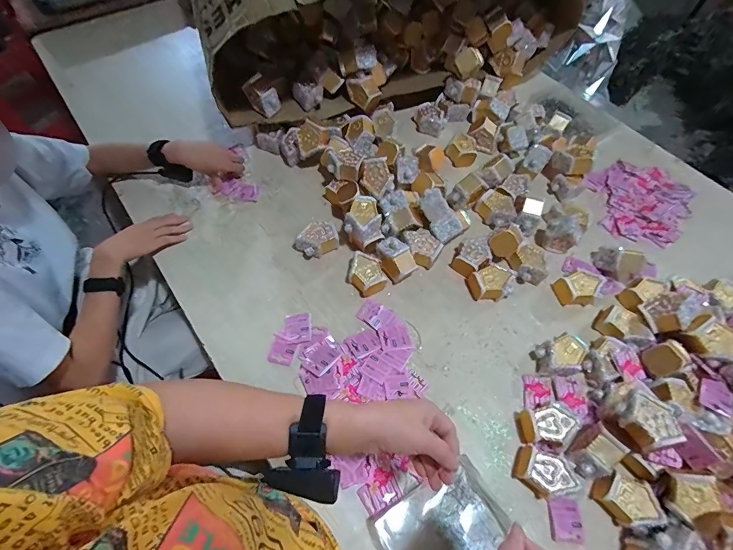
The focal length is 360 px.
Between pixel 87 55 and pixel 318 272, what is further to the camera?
pixel 87 55

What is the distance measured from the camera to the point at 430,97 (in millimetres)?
945

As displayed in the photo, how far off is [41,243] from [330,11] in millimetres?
754

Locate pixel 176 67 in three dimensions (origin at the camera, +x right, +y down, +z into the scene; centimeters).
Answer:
(-57.0, -62.2, 108.8)

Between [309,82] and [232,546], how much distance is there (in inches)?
33.93

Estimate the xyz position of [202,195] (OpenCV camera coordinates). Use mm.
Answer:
(-367, -178, 812)

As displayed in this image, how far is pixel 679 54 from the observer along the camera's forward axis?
6.634 ft

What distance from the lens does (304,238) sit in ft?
2.402

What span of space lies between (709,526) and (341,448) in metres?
0.523

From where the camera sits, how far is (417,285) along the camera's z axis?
74.2 cm

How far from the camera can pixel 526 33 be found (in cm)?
93.9

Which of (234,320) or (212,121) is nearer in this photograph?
(234,320)

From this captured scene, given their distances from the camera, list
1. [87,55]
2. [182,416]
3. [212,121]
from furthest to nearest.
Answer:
[87,55] > [212,121] > [182,416]

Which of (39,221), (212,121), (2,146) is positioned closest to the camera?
(2,146)

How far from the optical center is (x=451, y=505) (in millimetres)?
555

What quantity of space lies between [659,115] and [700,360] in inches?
82.41

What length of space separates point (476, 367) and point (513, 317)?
13.2 cm

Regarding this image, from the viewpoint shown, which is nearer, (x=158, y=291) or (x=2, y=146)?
(x=2, y=146)

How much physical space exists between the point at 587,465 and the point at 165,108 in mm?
1479

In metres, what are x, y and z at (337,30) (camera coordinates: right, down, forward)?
(-0.067, -0.566, 0.839)

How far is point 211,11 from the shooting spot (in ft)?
2.163

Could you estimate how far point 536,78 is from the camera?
1.056 meters

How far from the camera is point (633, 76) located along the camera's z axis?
212.2cm
